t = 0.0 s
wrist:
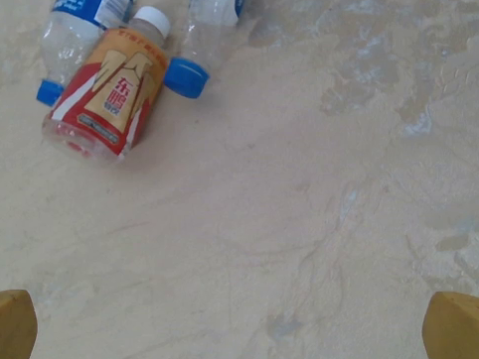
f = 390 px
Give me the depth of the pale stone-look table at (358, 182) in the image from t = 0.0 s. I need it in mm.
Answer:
Approx. 266 millimeters
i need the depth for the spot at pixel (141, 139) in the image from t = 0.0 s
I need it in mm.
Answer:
Approx. 318 millimeters
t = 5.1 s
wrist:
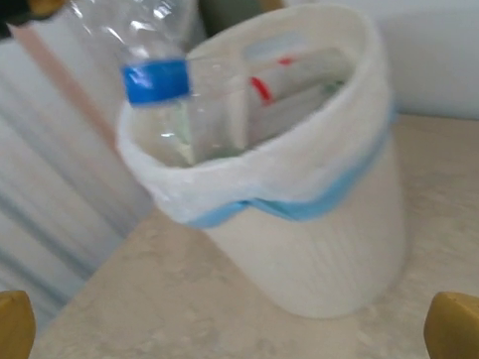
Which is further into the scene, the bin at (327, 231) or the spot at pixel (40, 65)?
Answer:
The spot at pixel (40, 65)
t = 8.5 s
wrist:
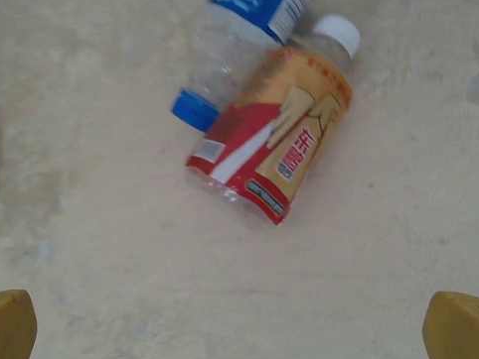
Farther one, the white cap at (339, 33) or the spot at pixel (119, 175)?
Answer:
The spot at pixel (119, 175)
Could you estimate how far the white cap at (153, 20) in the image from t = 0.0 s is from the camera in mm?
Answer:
Approx. 307 millimeters
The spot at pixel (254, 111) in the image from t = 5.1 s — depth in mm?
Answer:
Approx. 432 millimeters
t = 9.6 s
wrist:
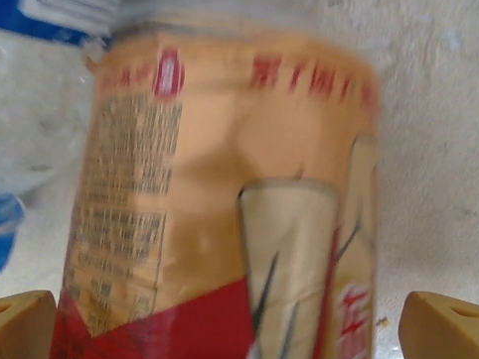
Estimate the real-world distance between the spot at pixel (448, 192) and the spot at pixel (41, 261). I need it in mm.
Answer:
Approx. 128 millimeters
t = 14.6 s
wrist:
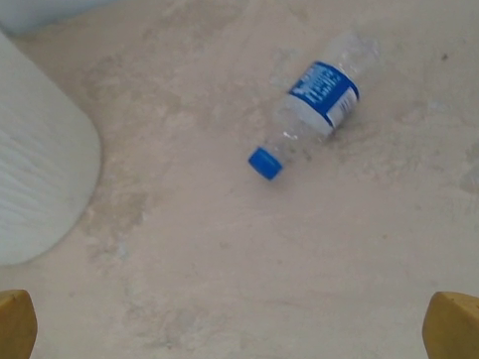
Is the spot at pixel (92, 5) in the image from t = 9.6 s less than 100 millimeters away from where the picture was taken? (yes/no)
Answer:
Yes
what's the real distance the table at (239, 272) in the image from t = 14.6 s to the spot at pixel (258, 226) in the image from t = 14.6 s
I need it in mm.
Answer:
Approx. 46 millimeters
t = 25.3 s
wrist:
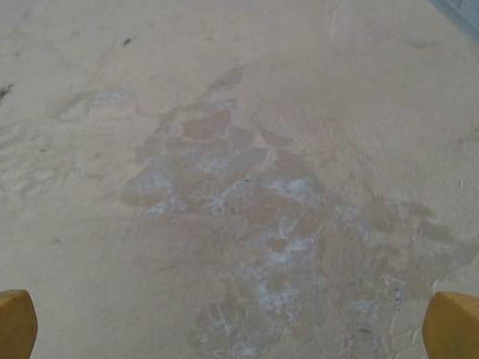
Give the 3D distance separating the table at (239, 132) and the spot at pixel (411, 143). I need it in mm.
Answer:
Approx. 94 millimeters
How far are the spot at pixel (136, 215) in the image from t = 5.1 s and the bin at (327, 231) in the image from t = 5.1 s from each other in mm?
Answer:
Approx. 598 millimeters
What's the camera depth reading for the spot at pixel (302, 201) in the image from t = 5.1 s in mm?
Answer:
Approx. 307 millimeters
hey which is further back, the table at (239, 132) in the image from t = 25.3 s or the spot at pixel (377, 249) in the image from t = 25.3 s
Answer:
The table at (239, 132) in the image from t = 25.3 s
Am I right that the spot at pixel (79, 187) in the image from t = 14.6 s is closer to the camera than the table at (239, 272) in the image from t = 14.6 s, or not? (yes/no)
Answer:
No
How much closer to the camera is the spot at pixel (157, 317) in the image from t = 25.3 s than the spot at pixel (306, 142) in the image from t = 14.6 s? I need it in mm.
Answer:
223 millimeters
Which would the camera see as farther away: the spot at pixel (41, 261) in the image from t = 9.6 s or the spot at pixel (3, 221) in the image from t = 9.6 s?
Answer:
The spot at pixel (41, 261) in the image from t = 9.6 s
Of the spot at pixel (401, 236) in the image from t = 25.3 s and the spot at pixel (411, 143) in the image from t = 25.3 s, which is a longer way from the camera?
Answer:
The spot at pixel (411, 143) in the image from t = 25.3 s
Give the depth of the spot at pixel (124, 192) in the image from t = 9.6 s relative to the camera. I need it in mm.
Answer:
Approx. 61 millimeters
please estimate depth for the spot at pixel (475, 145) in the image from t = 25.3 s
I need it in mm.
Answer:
Approx. 211 millimeters
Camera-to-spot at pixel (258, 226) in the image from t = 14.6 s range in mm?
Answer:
Approx. 374 millimeters
